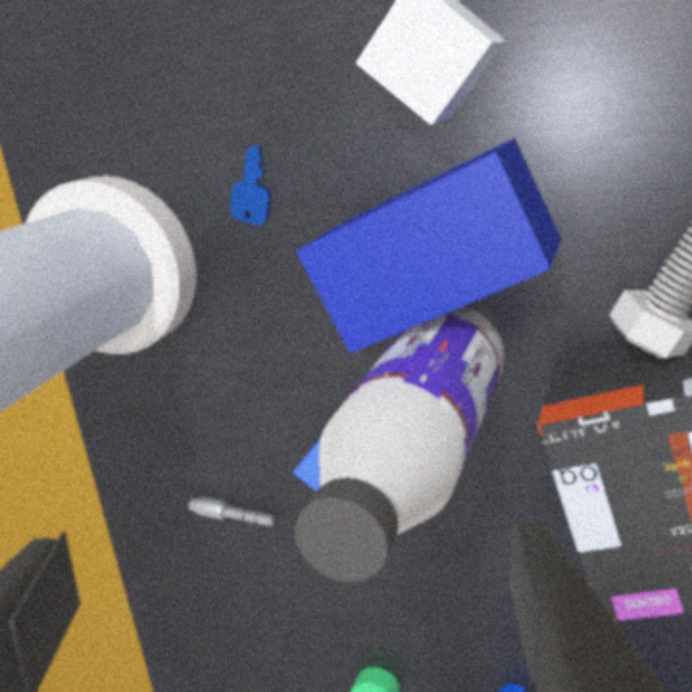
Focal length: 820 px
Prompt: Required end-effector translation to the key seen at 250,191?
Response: 4.5 centimeters left / 0.8 centimeters up / 27.4 centimeters forward.

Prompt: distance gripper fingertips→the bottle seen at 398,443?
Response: 13.1 centimeters.

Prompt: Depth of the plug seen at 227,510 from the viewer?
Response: 46.0 centimeters.

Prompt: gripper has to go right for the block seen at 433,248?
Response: Yep.

